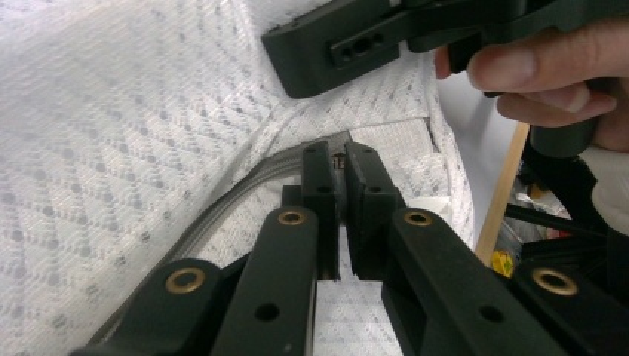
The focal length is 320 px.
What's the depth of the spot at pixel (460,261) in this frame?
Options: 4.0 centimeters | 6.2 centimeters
6.2 centimeters
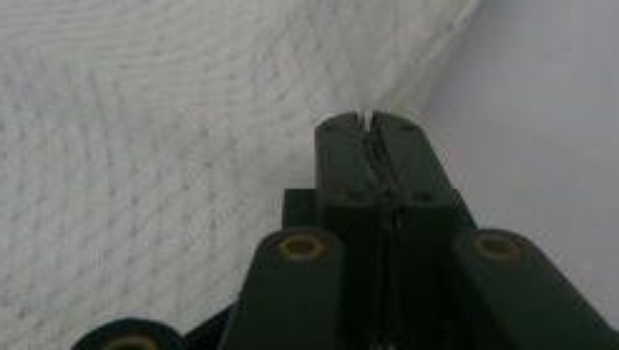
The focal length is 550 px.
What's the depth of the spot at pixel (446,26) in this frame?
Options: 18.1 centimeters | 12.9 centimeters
12.9 centimeters
